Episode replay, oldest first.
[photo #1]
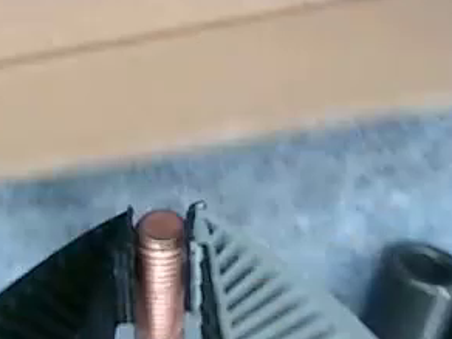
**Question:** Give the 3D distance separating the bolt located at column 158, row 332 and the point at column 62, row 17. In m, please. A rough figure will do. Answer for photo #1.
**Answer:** around 0.06 meters

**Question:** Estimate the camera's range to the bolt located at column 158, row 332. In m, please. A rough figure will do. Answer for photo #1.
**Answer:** around 0.13 meters

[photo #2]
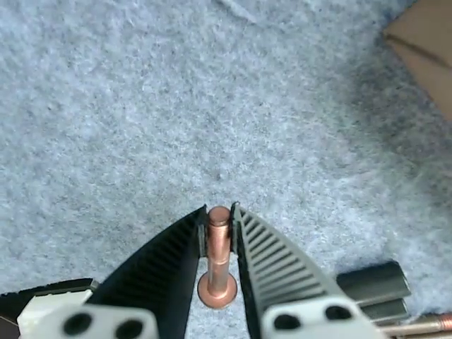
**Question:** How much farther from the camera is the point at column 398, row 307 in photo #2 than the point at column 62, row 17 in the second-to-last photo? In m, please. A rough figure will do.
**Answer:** 0.04 meters

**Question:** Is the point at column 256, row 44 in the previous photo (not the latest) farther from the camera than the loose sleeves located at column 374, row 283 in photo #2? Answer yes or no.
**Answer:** no

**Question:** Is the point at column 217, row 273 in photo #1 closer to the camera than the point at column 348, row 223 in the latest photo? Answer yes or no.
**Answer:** yes

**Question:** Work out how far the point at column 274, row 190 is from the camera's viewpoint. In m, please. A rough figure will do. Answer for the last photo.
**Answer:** around 0.16 meters

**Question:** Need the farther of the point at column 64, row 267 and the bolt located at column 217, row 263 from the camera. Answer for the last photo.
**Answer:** the point at column 64, row 267

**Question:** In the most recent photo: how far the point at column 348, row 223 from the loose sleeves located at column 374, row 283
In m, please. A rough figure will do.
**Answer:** around 0.04 meters

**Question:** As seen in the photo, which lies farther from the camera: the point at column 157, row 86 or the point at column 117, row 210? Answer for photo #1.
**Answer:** the point at column 117, row 210

